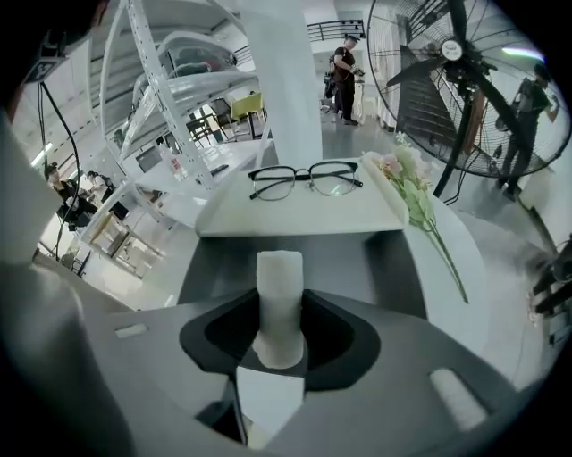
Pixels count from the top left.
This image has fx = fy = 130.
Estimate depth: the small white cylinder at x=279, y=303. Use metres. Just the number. 0.09
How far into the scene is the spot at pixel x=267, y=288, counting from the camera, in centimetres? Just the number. 9
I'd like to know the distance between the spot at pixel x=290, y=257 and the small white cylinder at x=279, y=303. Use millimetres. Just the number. 34
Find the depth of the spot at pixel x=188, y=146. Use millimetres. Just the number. 331
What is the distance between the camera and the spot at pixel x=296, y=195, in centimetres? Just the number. 18
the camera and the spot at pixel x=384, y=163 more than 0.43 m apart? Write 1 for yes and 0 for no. 0
